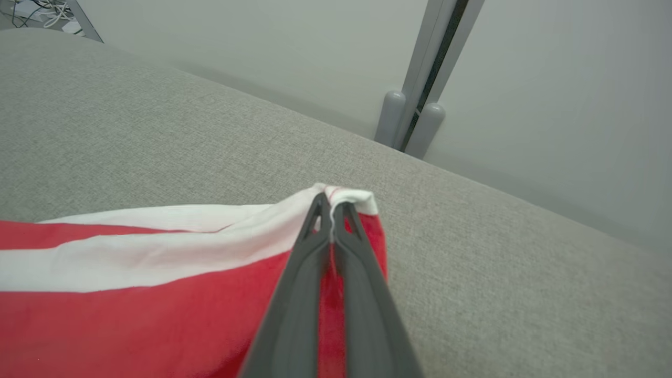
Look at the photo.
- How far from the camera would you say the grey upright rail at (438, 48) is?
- 38.1cm.
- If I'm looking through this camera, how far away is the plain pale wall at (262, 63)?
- 54.0cm.
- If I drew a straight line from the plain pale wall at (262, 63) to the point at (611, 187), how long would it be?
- 66.3cm.
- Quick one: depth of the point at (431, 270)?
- 15.8cm.
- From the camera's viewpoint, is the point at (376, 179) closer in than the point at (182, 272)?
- Nope.
